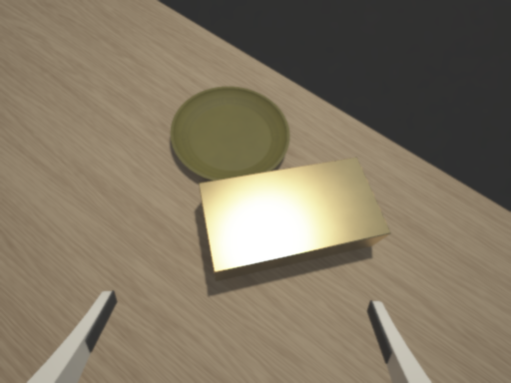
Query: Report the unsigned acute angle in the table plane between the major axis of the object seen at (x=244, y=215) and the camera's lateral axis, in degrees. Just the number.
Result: 14
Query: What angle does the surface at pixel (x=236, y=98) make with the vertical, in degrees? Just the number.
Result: 63
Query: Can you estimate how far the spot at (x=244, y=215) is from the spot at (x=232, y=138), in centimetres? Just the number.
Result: 12
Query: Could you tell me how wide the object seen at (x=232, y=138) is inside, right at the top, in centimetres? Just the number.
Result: 13
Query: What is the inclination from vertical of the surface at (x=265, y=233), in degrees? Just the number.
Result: 90
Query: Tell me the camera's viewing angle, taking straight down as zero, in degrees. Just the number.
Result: 27
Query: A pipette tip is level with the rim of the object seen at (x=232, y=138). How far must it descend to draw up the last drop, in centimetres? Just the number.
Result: 1
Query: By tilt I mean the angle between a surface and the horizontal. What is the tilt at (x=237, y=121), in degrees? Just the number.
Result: 0
